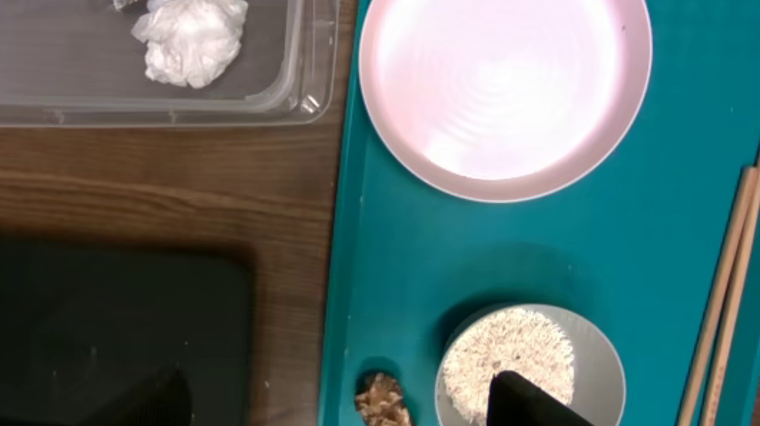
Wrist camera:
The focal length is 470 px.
How far must the jaws travel forward to reach the level of the white tissue?
24.8 cm

What is the distance that the fingertips are from the teal tray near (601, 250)?
30.1 cm

Is the white tissue right of the gripper or left of it?
left

How far off is the white plate near (505, 47) from whoever took this picture?
31.7 cm

Must the end effector translate rightward to align with the white plate near (505, 47)? True or false?
true

